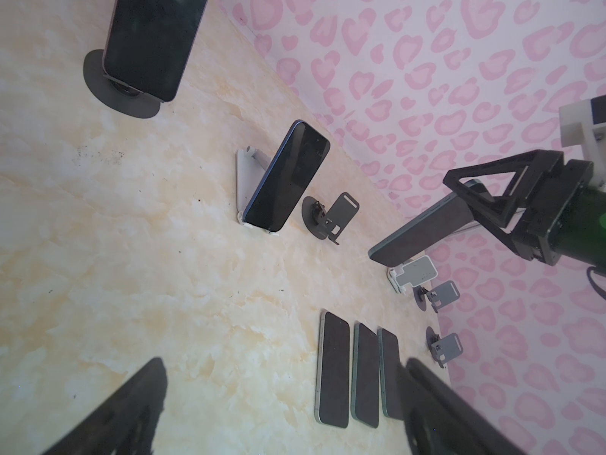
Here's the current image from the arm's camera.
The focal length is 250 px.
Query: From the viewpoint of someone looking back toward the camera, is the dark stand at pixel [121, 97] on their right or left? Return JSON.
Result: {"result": "right"}
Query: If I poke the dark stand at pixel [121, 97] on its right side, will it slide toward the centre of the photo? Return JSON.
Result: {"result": "no"}
